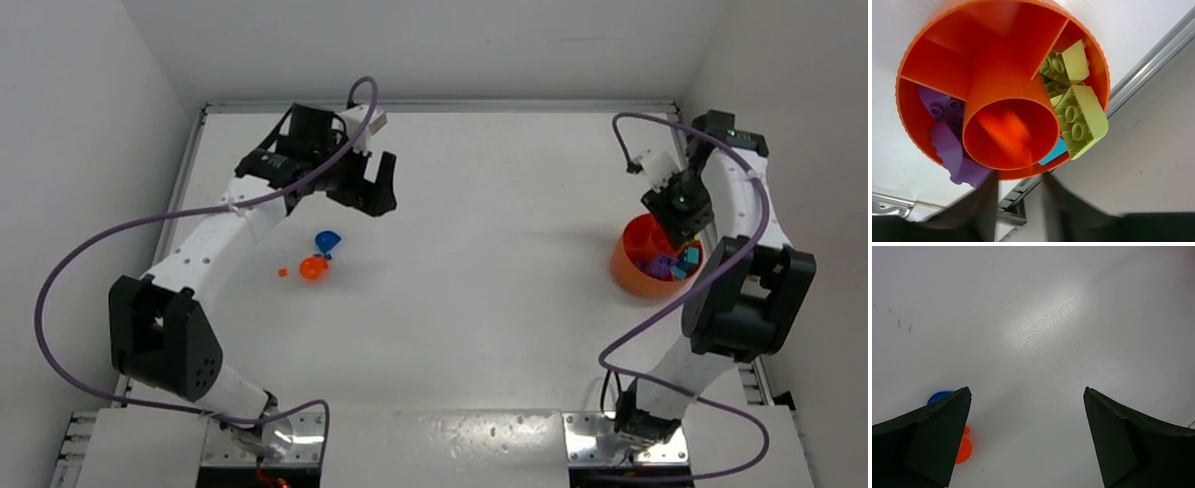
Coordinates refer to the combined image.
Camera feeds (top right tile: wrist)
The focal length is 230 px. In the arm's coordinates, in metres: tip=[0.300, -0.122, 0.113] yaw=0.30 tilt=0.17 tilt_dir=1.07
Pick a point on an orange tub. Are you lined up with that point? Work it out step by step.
Orange tub: at (922, 64)
Where the gripper would land: (1018, 162)
Offset right in the image ~ -0.056 m
Offset up in the image ~ 0.055 m
Image right, in the arm's axes = (cos(yaw), sin(yaw)) = (cos(0.30), sin(0.30)) = (0.955, 0.296)
Image up, in the arm's axes = (-sin(yaw), cos(yaw)) = (-0.296, 0.955)
Move = offset right * image right + offset up * image up = -0.056 * (0.955, 0.296) + 0.055 * (-0.296, 0.955) = (-0.070, 0.036) m
Target = tip + move = (0.300, -0.122) + (-0.070, 0.036) = (0.230, -0.086) m
Length of the move = sqrt((-0.070)**2 + 0.036**2) = 0.079 m
Lined up (within 0.02 m)? 0.079 >= 0.02, so no
